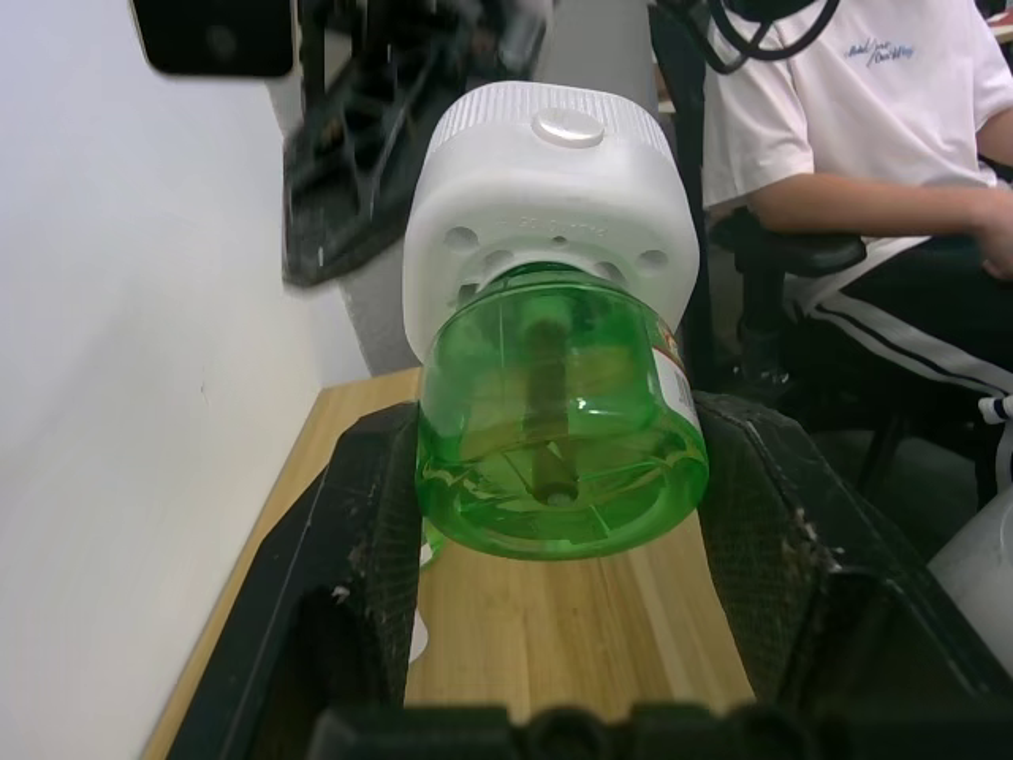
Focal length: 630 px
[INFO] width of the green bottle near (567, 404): 3.8 centimeters
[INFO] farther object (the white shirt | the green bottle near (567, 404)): the white shirt
